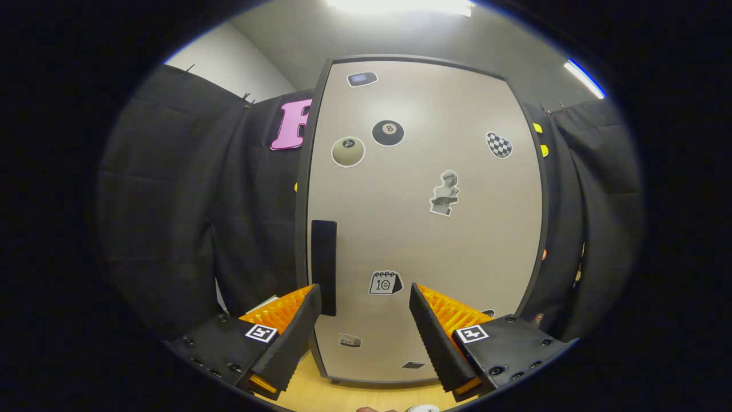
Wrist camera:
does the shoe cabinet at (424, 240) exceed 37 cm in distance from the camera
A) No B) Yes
A
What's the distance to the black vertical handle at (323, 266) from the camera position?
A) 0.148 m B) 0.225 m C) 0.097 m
B
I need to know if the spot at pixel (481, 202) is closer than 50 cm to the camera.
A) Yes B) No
A
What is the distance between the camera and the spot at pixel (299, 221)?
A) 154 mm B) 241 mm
B
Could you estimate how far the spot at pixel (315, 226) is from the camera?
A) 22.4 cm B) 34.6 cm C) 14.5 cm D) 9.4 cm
A
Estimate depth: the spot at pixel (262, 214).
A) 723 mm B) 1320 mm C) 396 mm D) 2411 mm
A
